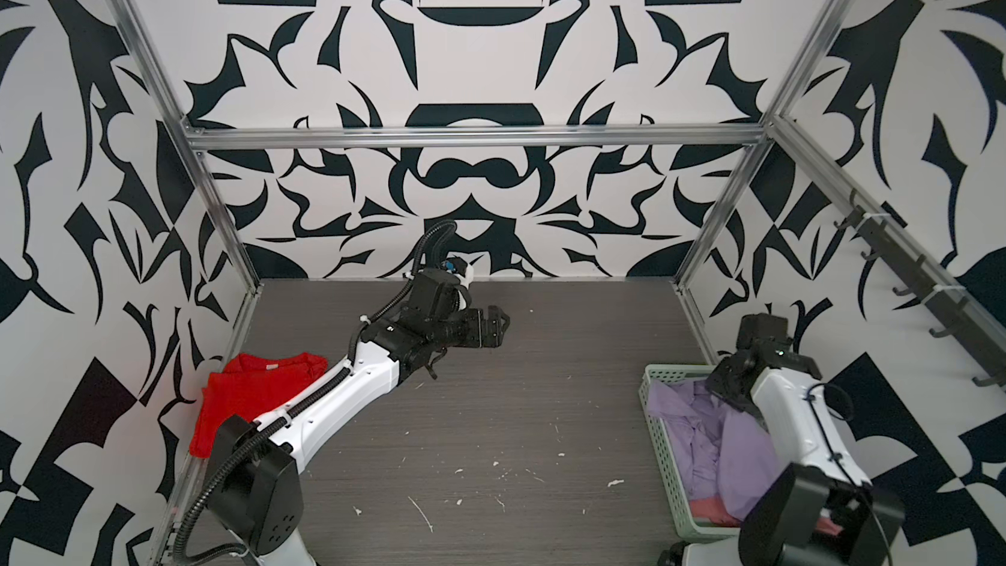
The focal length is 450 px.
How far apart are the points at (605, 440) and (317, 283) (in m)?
0.846
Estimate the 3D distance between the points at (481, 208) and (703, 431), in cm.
68.5
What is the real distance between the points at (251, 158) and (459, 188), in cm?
47.2
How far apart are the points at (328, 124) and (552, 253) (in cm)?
63.9
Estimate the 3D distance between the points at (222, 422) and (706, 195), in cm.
112.0
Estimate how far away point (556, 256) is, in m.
1.232
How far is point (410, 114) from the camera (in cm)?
93.5
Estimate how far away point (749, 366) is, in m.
0.617
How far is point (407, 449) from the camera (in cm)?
94.0
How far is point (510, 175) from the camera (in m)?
1.049
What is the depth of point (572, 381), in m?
1.042
